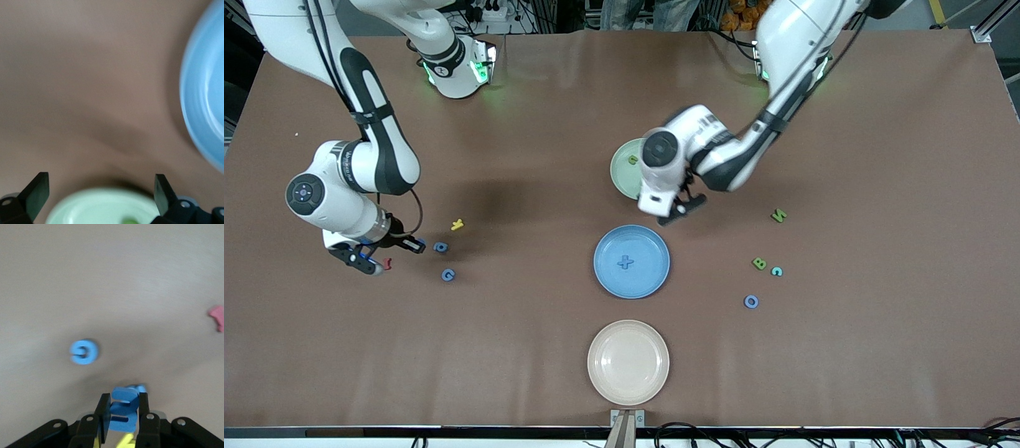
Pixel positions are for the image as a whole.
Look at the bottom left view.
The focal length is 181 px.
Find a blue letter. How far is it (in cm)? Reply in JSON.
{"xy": [125, 408], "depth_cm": 14.4}
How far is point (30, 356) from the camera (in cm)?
22.9
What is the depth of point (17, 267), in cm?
21.2
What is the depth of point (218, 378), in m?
0.23
